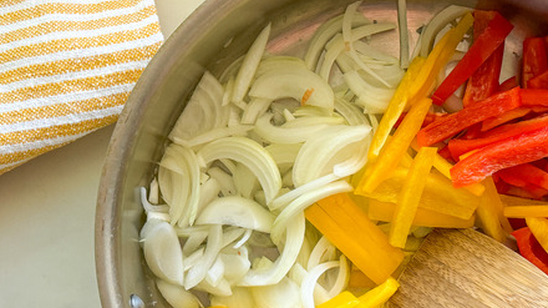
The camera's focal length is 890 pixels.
### Say the depth of the sliced white onion at (294, 129). Report lengths in centimetres.
46.7

### dist the red bell pepper strip at (513, 130) to the onion slice at (247, 160)? Report lengths in centimetres.
13.7

### Work out how far the red bell pepper strip at (513, 130) is from the camera's viewpoint. Report lengths in centimetres.
44.6

### distance camera the point at (229, 286)
Report lengths in centimetres.
46.8

### What distance is the onion slice at (247, 160) from the camera at? Report lengths in centimetres.
46.4

### Camera-to-point at (226, 166) range? Report lengths in centimetres.
47.7

### depth from camera for the point at (349, 116)
Report lengths in centimetres.
47.3

